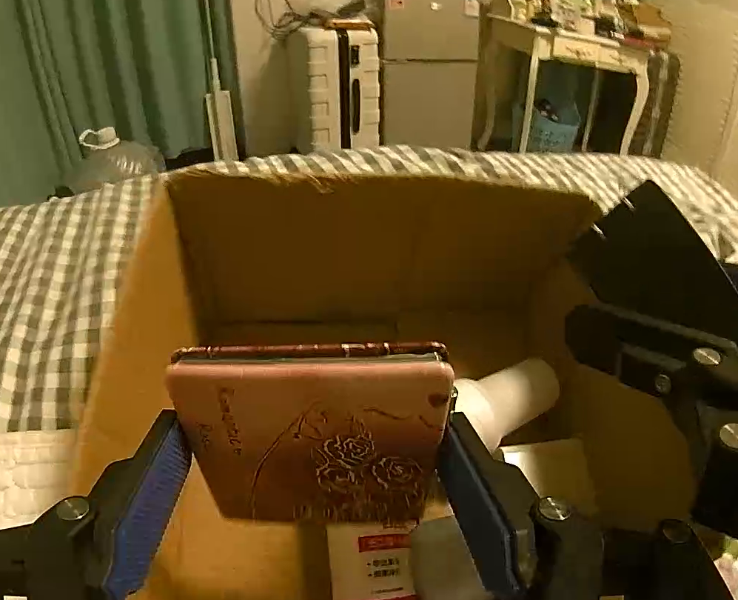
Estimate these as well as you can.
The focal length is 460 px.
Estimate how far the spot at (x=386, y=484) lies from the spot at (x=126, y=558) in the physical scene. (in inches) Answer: 2.8
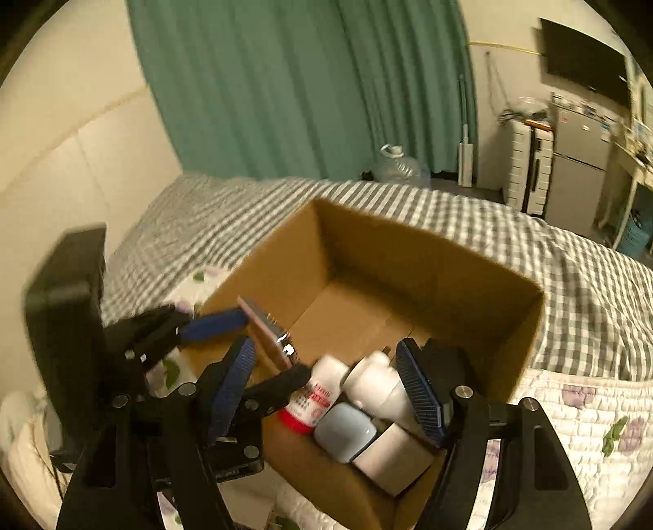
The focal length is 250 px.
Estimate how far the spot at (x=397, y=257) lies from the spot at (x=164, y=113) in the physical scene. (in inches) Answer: 42.0
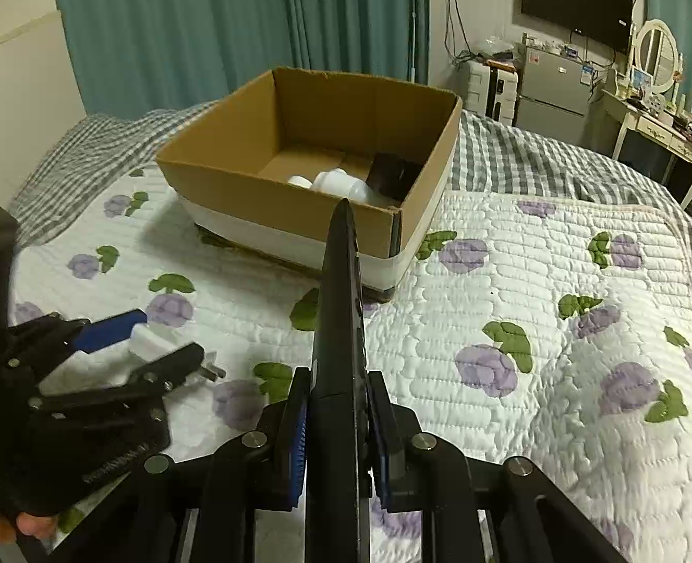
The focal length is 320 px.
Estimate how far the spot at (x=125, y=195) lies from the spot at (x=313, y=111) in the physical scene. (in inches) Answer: 10.6
